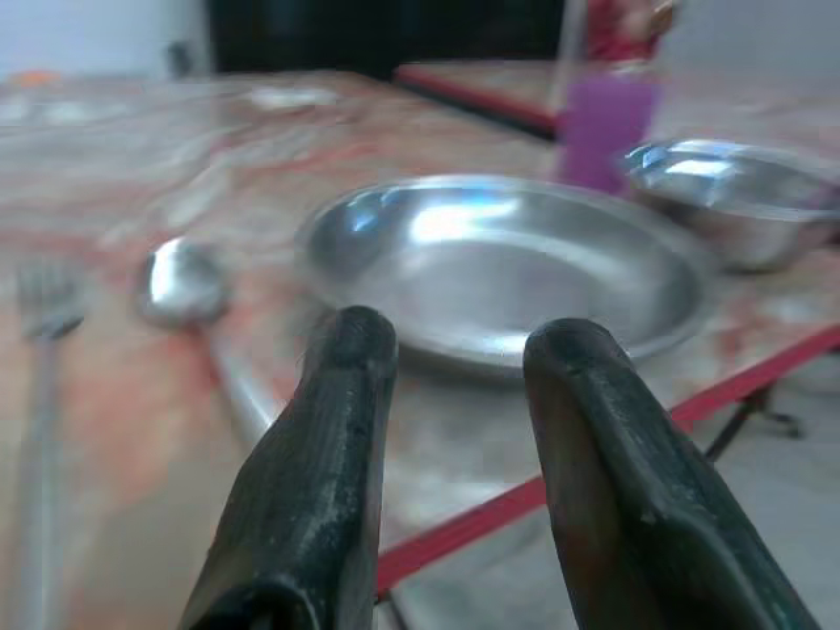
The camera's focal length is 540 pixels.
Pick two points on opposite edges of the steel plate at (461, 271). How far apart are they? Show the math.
Actual size ≈ 18.2 cm
Endpoints: (299, 246), (708, 311)
Size in pixels = √((708 − 299)² + (311 − 246)²) = 414 px
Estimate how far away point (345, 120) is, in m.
0.624
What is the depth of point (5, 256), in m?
0.295
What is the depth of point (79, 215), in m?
0.349
